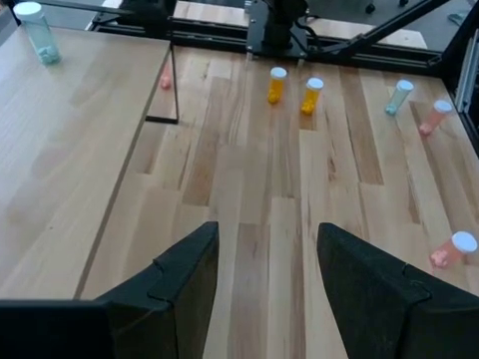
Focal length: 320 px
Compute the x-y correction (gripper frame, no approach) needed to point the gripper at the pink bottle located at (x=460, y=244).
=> 9.9 in to the right, 5.9 in down
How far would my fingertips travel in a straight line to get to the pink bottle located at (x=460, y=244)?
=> 15.0 in
